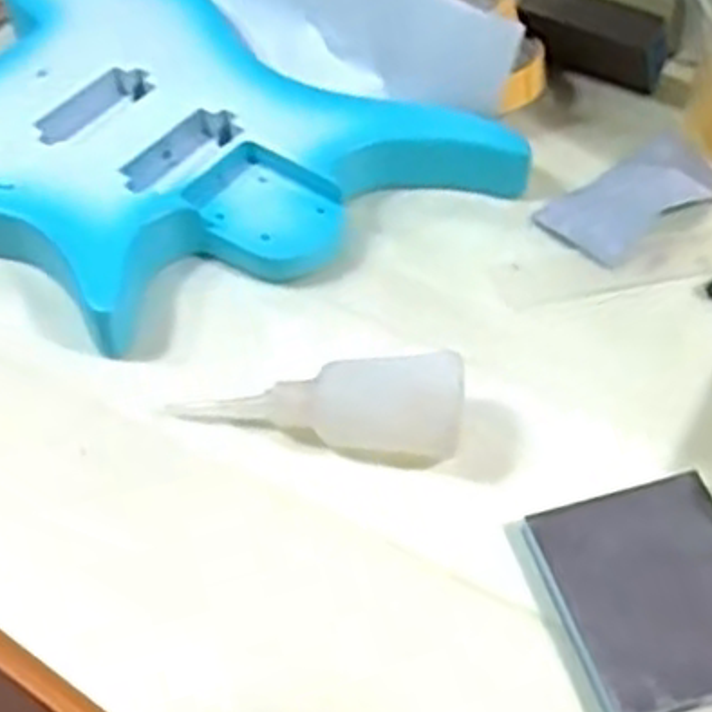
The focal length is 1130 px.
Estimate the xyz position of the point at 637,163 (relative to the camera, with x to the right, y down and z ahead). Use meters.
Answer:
(0.181, -0.122, 0.749)

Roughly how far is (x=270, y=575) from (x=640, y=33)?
1.442 feet

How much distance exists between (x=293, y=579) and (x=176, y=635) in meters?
0.067

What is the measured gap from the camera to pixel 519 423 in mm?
633

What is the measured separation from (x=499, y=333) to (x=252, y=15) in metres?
0.338

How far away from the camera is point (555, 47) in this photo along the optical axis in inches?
31.97

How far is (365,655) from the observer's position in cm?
54.6

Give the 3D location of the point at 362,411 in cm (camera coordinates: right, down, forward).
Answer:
(0.3, 3.0, 61.4)

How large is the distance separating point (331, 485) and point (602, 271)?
229mm

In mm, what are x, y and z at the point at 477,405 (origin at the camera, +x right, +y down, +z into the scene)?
(69, 28, 638)

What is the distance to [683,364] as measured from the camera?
26.03 inches

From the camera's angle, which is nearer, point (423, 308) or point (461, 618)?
point (461, 618)

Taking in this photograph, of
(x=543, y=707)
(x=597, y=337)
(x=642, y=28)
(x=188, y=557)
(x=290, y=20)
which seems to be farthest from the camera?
(x=290, y=20)

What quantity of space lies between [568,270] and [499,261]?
0.043 metres

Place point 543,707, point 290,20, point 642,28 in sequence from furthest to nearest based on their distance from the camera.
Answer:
point 290,20
point 642,28
point 543,707

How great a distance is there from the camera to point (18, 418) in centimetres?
68.9

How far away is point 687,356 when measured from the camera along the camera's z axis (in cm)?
66.6

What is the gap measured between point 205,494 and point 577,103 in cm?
40.1

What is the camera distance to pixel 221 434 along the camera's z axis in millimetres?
640

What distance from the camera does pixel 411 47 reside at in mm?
805

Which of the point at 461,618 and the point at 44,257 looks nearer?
the point at 461,618

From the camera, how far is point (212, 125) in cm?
76.5

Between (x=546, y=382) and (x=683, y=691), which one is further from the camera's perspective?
(x=546, y=382)
